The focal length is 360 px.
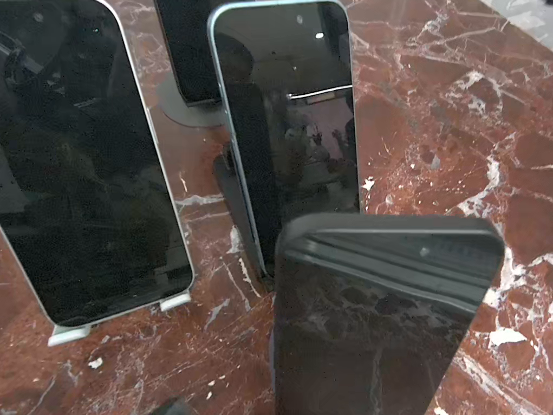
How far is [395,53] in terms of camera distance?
0.43 m

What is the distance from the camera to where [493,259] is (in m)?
0.10

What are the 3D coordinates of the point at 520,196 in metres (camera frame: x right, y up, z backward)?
(0.232, 0.010, -0.303)

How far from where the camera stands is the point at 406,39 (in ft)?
1.49

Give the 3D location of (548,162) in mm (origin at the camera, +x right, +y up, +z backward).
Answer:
(287, 46, -329)

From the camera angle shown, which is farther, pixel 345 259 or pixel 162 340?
pixel 162 340

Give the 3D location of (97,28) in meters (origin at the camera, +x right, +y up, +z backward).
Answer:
(-0.073, 0.072, -0.184)

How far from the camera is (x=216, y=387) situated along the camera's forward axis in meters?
0.23

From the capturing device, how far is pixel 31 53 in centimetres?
18.2

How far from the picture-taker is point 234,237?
284 millimetres

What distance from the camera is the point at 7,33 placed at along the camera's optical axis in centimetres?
17.9

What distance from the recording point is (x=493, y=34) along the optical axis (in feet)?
1.57

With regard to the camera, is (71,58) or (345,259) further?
(71,58)

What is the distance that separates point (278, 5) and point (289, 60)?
0.91 inches

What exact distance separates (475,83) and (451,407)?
355 millimetres

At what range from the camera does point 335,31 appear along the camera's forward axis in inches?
7.53

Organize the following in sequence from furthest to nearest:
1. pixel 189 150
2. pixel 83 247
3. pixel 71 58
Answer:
pixel 189 150, pixel 83 247, pixel 71 58

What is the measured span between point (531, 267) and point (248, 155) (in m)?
0.24

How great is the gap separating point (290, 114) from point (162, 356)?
152mm

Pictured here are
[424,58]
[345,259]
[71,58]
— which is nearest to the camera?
[345,259]

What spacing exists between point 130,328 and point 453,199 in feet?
0.85

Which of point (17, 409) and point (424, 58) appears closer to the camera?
point (17, 409)

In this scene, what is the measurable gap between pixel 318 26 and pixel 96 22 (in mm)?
97
